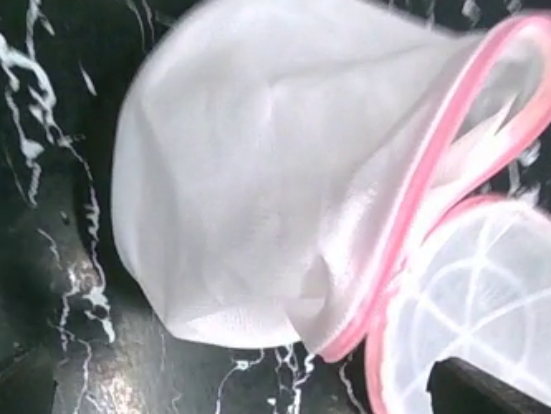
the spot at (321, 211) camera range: 190 millimetres
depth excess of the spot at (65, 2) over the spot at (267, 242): 92 millimetres
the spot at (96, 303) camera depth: 287 millimetres
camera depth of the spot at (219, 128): 227 millimetres
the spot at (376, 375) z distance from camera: 323 millimetres
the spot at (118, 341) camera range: 289 millimetres
